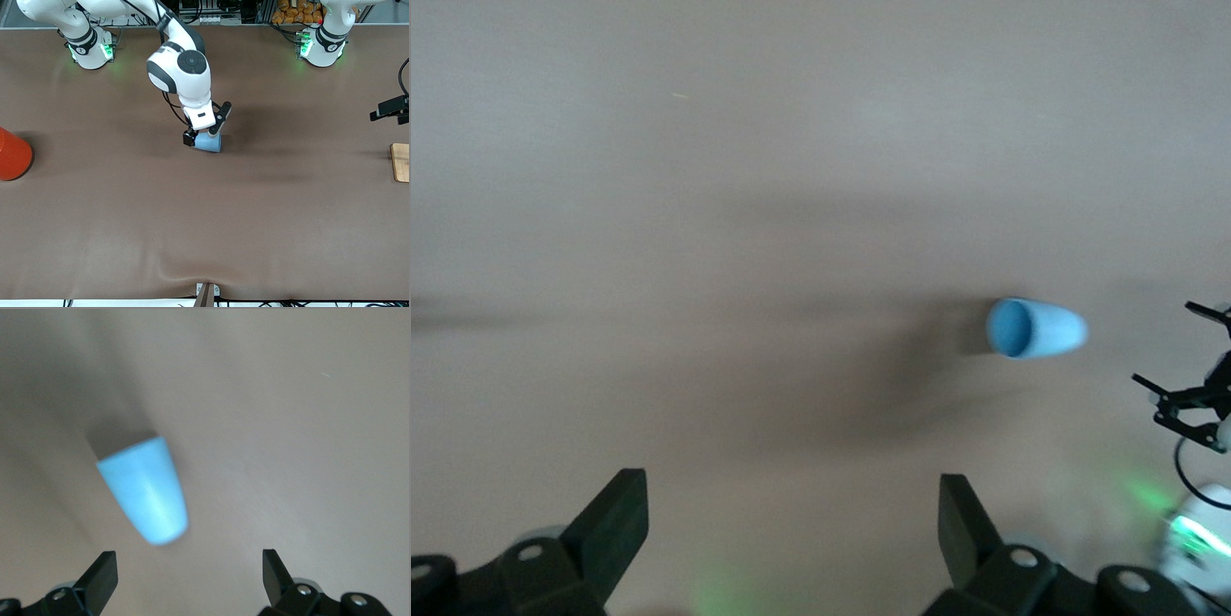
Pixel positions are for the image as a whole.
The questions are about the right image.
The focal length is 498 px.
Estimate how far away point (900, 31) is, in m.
0.523
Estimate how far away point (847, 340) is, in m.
0.607
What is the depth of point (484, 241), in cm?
45.3
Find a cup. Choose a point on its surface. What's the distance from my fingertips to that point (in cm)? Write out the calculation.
Where the fingertips would meet: at (793, 501), depth ≈ 16.4 cm
Cup: at (1035, 330), depth ≈ 62.0 cm
Ahead = object depth - fingertip depth = 62.0 - 16.4 = 45.6 cm
Right of the fingertips ≈ 27.4 cm
Down from the fingertips ≈ -4.1 cm
Total distance = sqrt(ahead^2 + right^2 + down^2) = sqrt(45.6^2 + 27.4^2 + (-4.1)^2) = 53.4 cm
